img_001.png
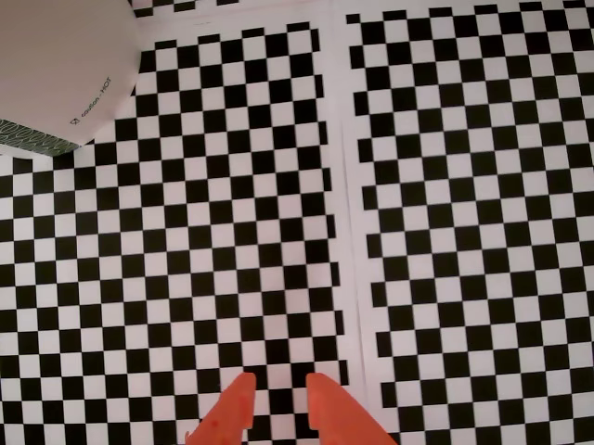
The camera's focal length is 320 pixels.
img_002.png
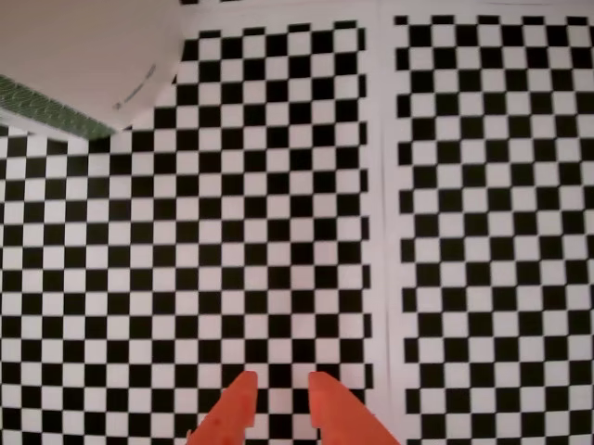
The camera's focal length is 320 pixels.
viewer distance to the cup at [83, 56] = 7cm.
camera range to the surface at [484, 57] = 9cm.
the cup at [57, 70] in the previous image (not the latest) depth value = 7cm.
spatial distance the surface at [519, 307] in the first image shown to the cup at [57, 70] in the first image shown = 13cm.
